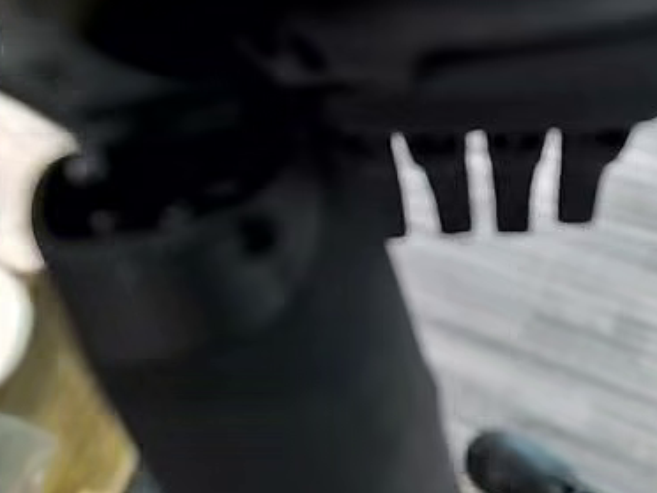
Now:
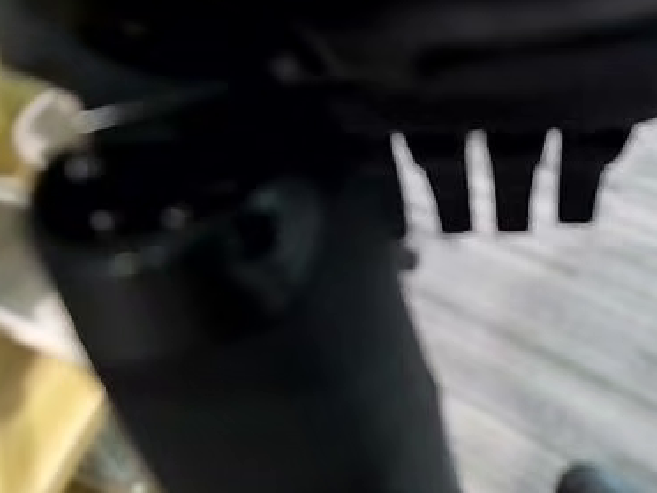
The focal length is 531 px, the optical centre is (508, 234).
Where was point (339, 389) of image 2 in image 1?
on the gripper
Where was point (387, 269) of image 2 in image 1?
on the gripper
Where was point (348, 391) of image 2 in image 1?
on the gripper
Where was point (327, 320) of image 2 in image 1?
on the gripper
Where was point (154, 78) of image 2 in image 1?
on the gripper
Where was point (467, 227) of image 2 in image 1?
on the gripper
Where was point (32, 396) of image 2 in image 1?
out of view
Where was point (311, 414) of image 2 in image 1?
on the gripper
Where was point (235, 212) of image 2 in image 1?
on the gripper
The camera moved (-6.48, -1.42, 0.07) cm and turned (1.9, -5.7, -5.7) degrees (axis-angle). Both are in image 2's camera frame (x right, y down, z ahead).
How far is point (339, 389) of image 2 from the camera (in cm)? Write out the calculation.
Match in image 1: it moves with the camera, so can't triangulate
Depth ≈ 7.7 cm
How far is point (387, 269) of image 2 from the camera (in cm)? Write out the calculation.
Match in image 1: it moves with the camera, so can't triangulate
Depth ≈ 8.6 cm
